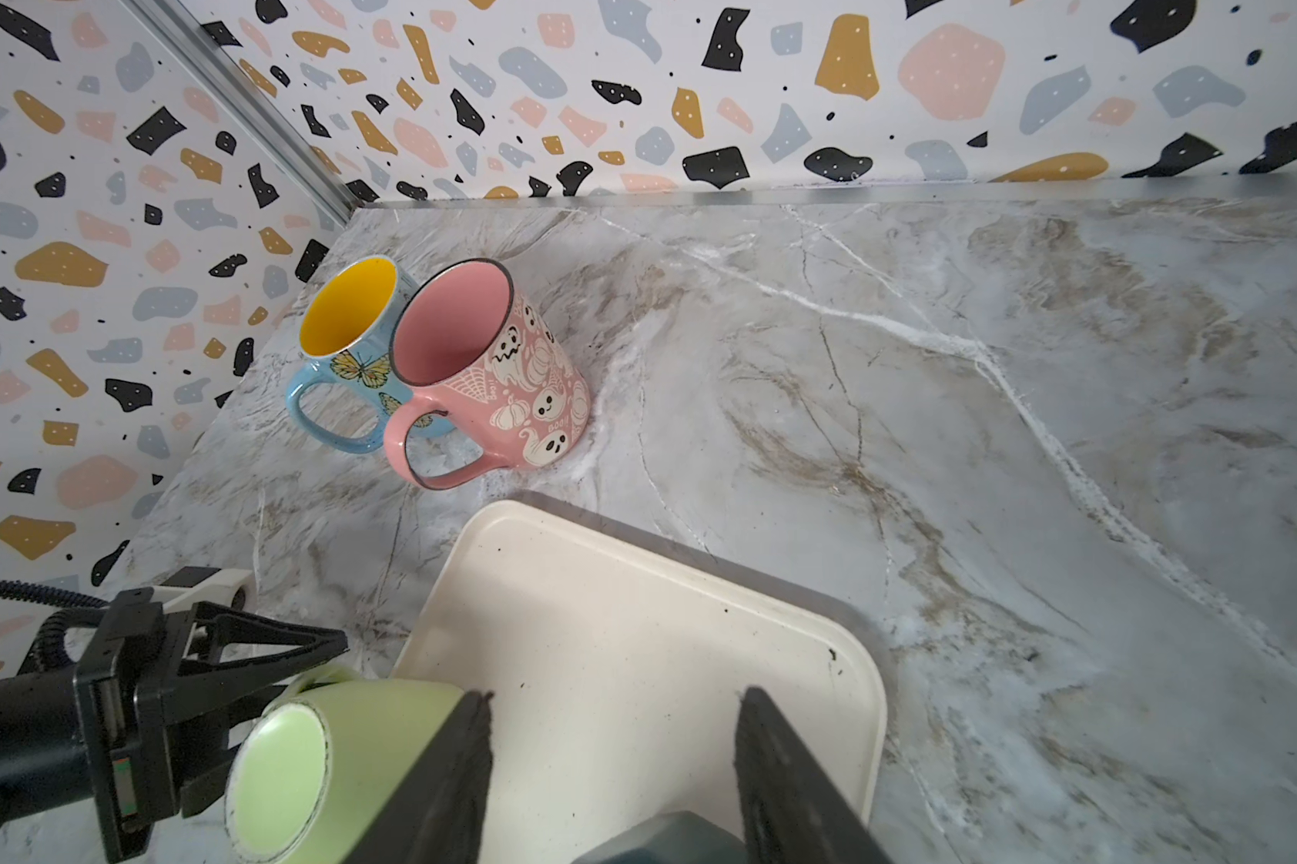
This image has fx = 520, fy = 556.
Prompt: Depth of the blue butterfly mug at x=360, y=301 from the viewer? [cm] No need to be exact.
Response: around 39 centimeters

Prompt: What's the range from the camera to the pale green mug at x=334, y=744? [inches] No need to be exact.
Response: around 9 inches

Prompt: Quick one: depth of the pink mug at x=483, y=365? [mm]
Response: around 286 millimeters

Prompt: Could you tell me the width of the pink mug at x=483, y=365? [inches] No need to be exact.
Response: around 4 inches

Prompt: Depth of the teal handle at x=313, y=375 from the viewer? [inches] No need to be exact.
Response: around 14 inches

